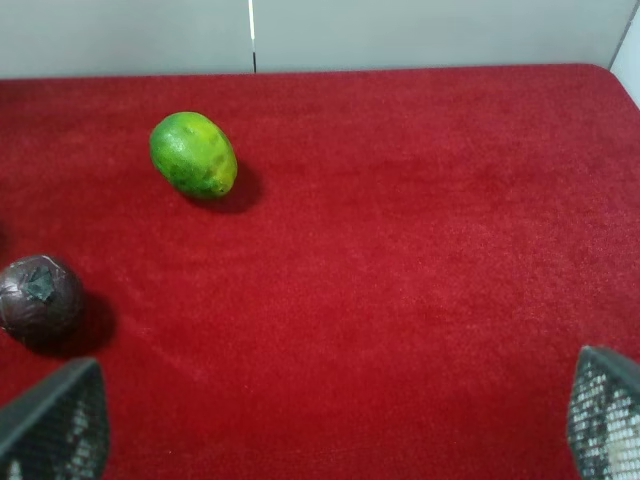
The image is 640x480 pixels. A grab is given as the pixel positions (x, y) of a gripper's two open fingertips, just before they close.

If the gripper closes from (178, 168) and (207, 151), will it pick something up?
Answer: No

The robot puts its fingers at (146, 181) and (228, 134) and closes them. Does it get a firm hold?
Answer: Yes

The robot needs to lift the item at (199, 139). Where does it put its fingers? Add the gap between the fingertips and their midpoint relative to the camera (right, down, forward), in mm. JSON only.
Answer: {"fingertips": [[152, 184], [230, 136]], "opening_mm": 85, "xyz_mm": [-110, -69, 518]}

